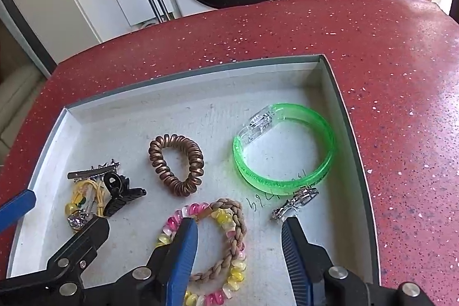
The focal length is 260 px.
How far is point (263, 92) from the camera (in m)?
0.23
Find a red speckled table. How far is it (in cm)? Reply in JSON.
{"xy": [452, 127], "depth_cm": 17.0}
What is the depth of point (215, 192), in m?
0.18
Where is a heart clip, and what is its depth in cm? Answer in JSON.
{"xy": [86, 201], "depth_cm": 20.4}
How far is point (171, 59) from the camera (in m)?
0.30
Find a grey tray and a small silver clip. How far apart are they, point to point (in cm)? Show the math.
Grey tray: pixel (349, 143), depth ≈ 15.3 cm
Small silver clip: pixel (295, 203), depth ≈ 15.6 cm
Gap in the image plane ≈ 5.2 cm
Depth gap = 15.6 - 15.3 = 0.3 cm
Straight-line distance = sqrt(gap in the image plane^2 + depth gap^2) = sqrt(5.2^2 + 0.3^2) = 5.2 cm
